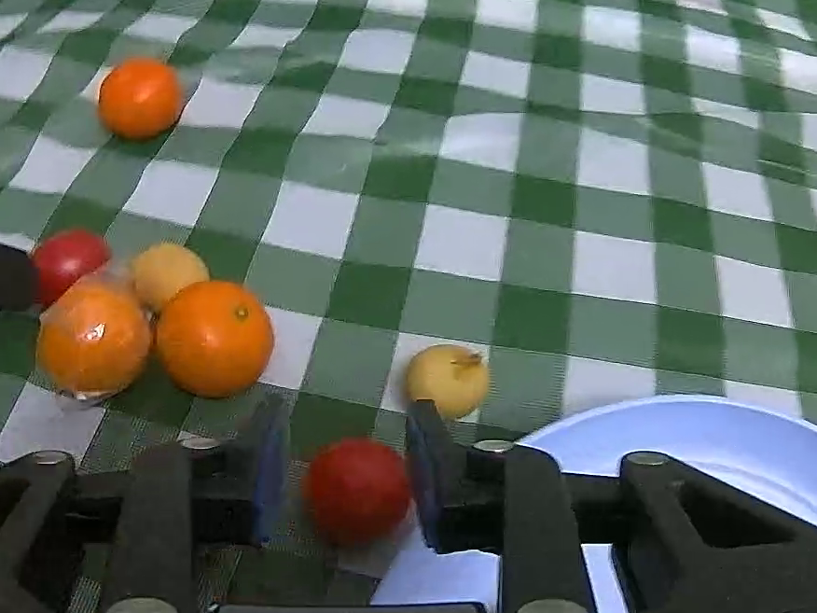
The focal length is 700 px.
Suppose the small orange seen at (x=216, y=339) is dragged straight away from the yellowish round fruit seen at (x=450, y=376). Which way does it move in the camera's view, left or right? left
If the small orange seen at (x=216, y=339) tows the yellowish round fruit seen at (x=450, y=376) behind it, which way is the pair heading in the image, left or right? left
